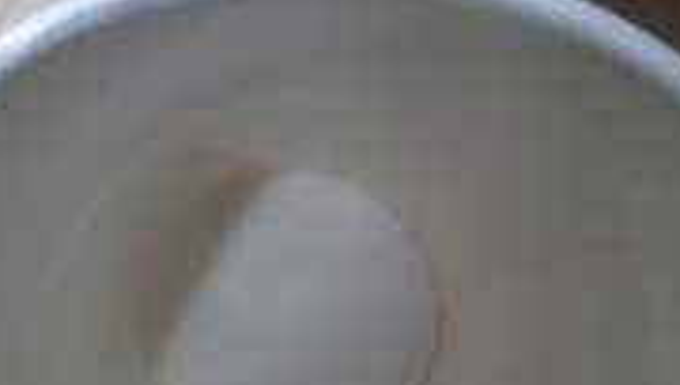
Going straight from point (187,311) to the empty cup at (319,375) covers 2.9 cm.
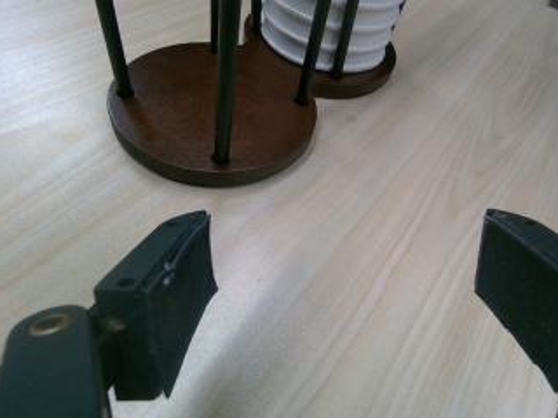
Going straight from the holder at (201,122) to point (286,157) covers 4.6 cm.
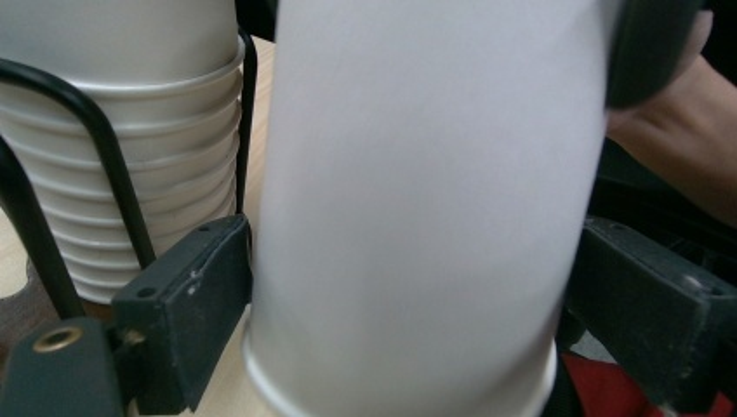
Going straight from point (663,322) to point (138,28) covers 14.4 cm.
